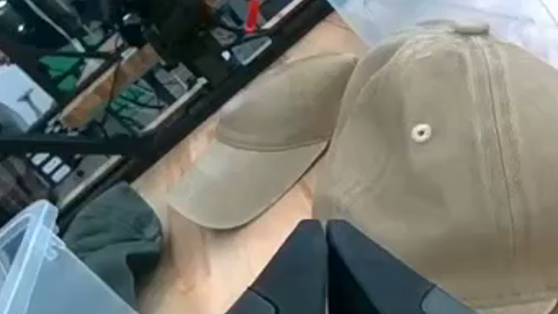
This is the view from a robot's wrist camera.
### What's farther from the viewpoint: point 413,90 or point 171,237?
point 171,237

### I want the depth gap: how far behind point 408,309 is point 437,272, in cm?
The gap is 15.4 centimetres.

### Checking: how far is point 288,285 from my camera right now, in cm?
That's 7.5 centimetres.

